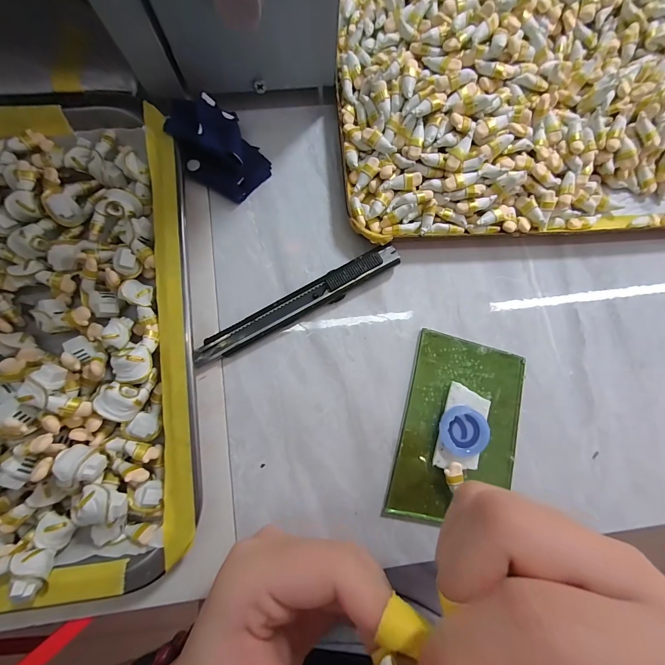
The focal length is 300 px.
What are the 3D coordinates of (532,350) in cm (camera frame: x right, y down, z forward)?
(12.3, 1.1, 18.7)

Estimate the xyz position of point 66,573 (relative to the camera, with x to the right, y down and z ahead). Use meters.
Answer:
(-0.129, 0.116, 0.147)

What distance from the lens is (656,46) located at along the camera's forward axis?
0.183 meters

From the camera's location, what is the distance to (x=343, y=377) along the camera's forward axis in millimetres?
182

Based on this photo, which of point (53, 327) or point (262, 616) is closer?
point (262, 616)

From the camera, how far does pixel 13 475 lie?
137 mm

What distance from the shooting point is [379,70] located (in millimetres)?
176

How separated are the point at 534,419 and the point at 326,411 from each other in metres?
0.125

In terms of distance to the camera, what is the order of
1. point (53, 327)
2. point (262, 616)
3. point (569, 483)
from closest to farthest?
point (262, 616), point (53, 327), point (569, 483)

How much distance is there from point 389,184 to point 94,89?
17.5cm

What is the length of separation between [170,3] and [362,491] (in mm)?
264

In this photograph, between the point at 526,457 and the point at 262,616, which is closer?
the point at 262,616

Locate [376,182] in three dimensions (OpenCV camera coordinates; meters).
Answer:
(0.026, -0.091, 0.183)

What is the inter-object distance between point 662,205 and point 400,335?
193mm

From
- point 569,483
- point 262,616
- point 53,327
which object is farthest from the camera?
point 569,483

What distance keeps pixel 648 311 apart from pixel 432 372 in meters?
0.145

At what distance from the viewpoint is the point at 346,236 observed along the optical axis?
7.52 inches

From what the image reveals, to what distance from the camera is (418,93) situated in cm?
17.1

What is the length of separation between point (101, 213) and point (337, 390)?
0.537 feet

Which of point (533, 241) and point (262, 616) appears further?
point (533, 241)

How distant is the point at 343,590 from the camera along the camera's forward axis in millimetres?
101

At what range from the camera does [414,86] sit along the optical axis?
17.1 centimetres

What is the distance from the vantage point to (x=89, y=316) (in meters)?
0.163
